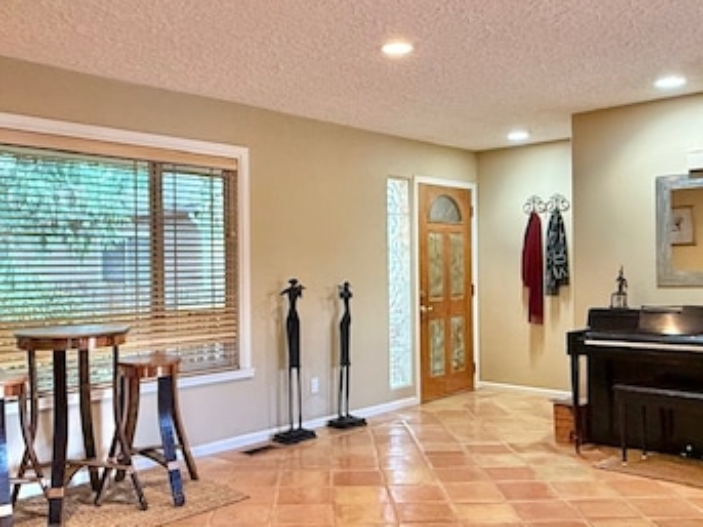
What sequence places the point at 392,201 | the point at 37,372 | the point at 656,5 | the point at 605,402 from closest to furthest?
the point at 656,5 → the point at 37,372 → the point at 605,402 → the point at 392,201

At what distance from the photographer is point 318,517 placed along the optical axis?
342 cm

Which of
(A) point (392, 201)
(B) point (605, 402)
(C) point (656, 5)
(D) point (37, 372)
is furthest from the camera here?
(A) point (392, 201)

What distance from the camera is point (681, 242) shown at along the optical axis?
15.7 feet

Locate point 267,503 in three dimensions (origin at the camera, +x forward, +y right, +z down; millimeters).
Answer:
(3633, -452, 1284)

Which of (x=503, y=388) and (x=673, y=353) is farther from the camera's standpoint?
(x=503, y=388)

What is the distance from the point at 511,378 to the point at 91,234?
14.2 ft

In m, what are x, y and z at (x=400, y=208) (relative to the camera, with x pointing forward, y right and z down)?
(6.23, 0.44, -0.50)

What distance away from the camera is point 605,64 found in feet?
13.2

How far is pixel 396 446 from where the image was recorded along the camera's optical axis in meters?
4.81

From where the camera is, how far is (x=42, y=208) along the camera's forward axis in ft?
12.7

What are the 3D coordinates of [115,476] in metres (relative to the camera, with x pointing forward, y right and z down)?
(4.02, -1.40, 1.27)

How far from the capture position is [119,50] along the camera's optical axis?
11.9ft

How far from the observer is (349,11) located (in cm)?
314

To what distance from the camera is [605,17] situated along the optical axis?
10.7ft

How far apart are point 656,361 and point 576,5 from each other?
2472mm

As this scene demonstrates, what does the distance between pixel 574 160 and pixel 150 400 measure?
11.7 ft

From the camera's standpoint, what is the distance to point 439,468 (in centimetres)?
425

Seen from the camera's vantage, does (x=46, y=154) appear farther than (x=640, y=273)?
No

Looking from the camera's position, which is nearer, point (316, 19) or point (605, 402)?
point (316, 19)

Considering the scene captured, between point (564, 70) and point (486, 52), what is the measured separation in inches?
25.4

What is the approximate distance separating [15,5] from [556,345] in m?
5.18

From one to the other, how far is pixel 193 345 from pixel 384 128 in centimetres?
243
